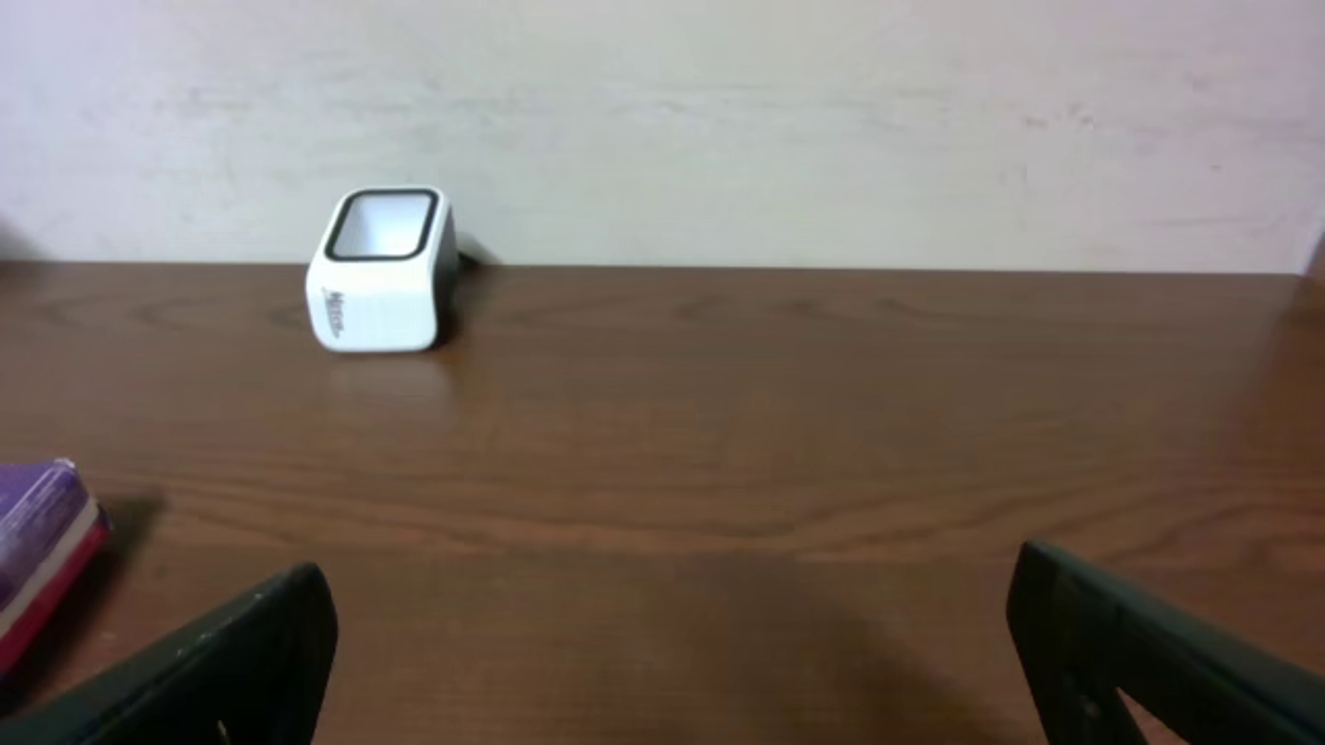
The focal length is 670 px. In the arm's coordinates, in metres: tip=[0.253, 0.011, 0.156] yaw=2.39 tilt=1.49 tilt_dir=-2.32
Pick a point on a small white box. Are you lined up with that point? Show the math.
Small white box: pixel (384, 267)
Going straight down, the gripper lands: below the image
Error right in the image ≈ -0.190 m
Error up in the image ≈ 0.364 m
Image right, in the arm's axes = (cos(yaw), sin(yaw)) = (cos(2.39), sin(2.39)) = (-0.731, 0.683)
Image up, in the arm's axes = (-sin(yaw), cos(yaw)) = (-0.683, -0.731)
Move = error right × image right + error up × image up = -0.190 × (-0.731, 0.683) + 0.364 × (-0.683, -0.731) = (-0.110, -0.396) m
Target = tip + move = (0.253, 0.011) + (-0.110, -0.396) = (0.143, -0.385) m
Length of the move = √((-0.110)² + (-0.396)²) = 0.411 m
Lined up (within 0.02 m)? 0.411 ≥ 0.02, so no
